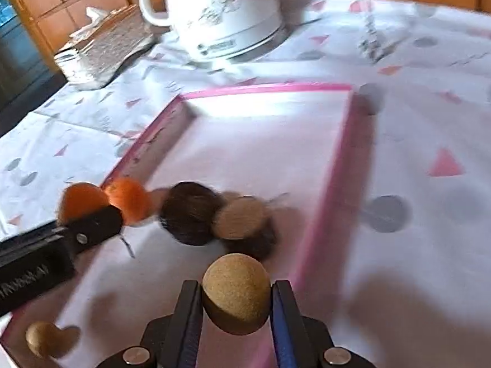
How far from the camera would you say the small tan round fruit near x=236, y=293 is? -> 11.0 centimetres
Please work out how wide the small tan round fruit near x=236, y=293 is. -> 2.3 centimetres
